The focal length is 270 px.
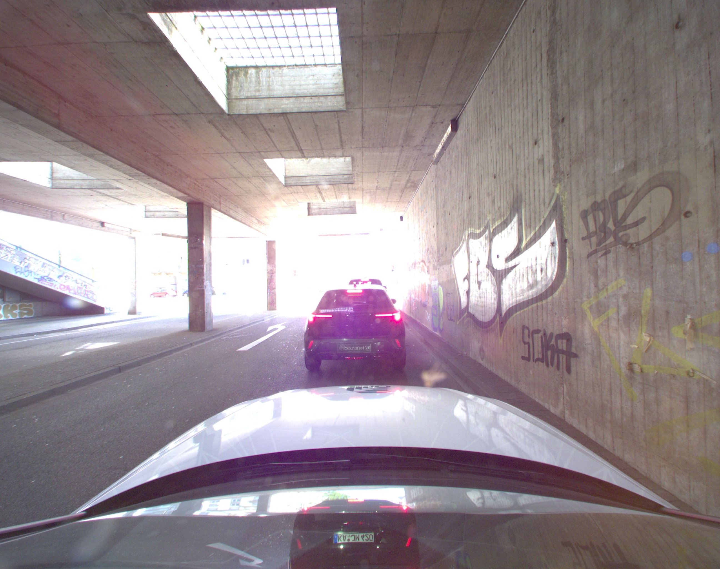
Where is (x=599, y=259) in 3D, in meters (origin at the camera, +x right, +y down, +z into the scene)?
(2.03, -0.20, 2.34)

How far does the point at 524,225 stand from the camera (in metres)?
3.41

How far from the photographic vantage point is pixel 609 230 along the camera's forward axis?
2242 millimetres

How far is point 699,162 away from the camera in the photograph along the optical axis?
163 centimetres

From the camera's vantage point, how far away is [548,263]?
3.00m

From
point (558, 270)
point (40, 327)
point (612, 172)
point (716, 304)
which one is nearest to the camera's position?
point (716, 304)

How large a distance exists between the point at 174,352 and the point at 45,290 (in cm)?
1314

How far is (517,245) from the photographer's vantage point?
3.58m

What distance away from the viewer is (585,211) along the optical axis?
96.7 inches

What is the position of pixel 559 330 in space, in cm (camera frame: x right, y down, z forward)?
(205, 50, 284)

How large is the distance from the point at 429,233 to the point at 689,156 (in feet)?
21.6

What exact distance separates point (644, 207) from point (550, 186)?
3.52 feet

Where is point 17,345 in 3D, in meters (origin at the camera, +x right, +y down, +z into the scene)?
(-10.05, 1.78, 7.79)

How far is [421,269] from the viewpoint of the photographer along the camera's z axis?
9.44 meters

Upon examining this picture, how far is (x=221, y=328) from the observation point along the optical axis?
9020mm

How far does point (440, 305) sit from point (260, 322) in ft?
24.4

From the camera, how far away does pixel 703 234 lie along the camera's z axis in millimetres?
1639

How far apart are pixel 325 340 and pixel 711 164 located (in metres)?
4.29

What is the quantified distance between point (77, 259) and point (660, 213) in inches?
929

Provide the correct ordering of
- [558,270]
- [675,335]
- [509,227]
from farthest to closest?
1. [509,227]
2. [558,270]
3. [675,335]

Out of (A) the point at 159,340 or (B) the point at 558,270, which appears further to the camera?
(A) the point at 159,340

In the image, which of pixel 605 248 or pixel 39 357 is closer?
pixel 605 248

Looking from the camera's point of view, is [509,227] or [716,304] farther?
[509,227]
